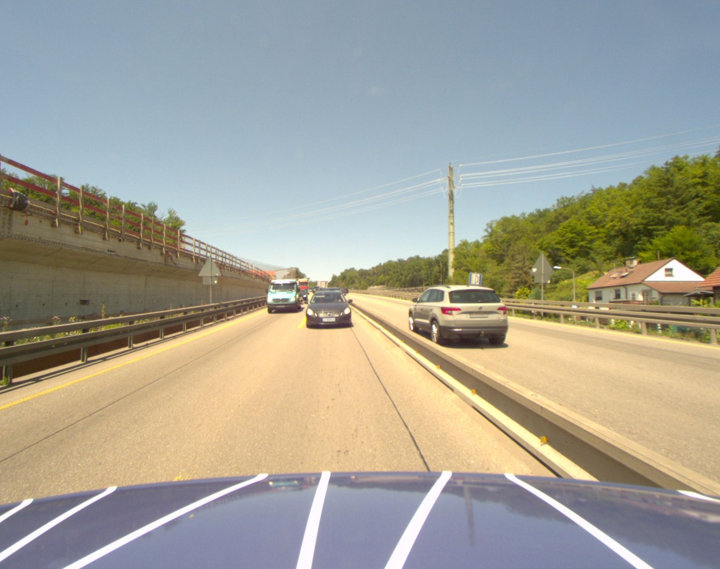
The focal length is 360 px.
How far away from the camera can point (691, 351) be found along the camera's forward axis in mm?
9556

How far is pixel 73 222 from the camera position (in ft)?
38.8

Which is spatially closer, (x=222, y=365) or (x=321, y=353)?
(x=222, y=365)

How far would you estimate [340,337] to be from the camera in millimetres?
12210

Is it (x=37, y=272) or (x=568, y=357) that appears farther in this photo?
(x=37, y=272)

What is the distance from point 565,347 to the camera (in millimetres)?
10019

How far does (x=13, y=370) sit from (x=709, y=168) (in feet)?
327

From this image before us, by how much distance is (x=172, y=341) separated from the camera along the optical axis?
11.9 meters

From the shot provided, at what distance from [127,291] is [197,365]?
12347 mm

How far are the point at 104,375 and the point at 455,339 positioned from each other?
7567mm

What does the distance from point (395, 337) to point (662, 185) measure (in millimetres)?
74355

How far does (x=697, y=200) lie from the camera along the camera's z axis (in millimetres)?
61932

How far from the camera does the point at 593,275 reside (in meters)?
82.7

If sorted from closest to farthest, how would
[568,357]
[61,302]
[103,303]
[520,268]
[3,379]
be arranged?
[3,379] < [568,357] < [61,302] < [103,303] < [520,268]

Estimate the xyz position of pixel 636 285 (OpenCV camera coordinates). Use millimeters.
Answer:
(33054, 234, 47059)

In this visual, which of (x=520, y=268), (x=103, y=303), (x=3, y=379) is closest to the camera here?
(x=3, y=379)

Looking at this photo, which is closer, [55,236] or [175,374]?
[175,374]

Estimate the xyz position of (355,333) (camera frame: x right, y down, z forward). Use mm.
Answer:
(-297, 1818, 13286)

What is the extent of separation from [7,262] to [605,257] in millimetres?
88825

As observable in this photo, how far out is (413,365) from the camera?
754 centimetres

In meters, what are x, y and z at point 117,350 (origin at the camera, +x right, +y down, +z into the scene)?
(-7.55, 2.04, 10.24)

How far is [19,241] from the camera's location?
31.5ft

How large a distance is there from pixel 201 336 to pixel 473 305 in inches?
395
